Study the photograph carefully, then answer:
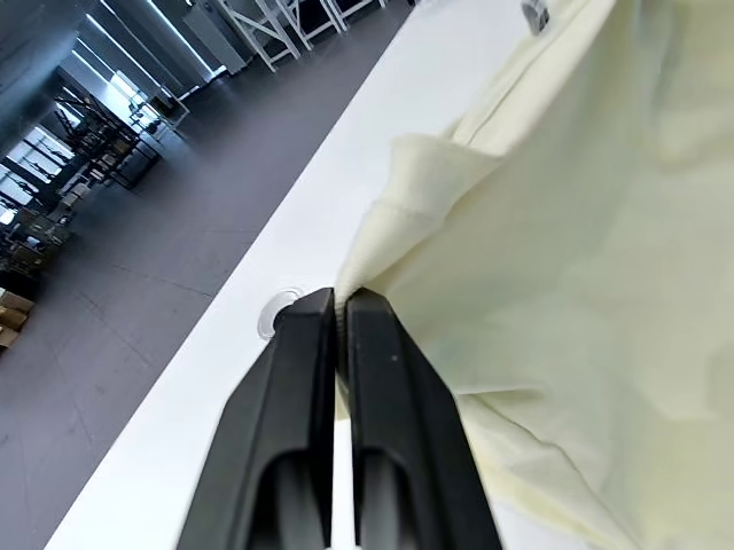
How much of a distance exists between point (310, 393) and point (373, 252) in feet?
0.120

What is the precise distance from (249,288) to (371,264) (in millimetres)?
369

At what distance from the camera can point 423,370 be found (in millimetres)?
65

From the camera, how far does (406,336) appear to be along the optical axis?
71 millimetres

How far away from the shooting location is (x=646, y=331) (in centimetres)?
16.2

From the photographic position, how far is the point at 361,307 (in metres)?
0.076

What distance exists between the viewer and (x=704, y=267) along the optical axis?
0.165 meters

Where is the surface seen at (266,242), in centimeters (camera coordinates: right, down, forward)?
(-13.6, -6.7, 47.8)

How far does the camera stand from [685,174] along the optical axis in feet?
0.615

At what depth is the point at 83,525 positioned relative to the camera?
32.1 cm

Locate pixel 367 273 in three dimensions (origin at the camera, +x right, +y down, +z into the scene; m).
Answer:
(0.001, -0.004, 0.083)

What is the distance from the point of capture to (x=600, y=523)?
12.6cm

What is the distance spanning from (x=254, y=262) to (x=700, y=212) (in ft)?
1.394

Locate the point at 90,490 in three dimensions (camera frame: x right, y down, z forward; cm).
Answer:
(-27.6, 20.1, 34.6)

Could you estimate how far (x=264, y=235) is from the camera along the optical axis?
0.492 meters
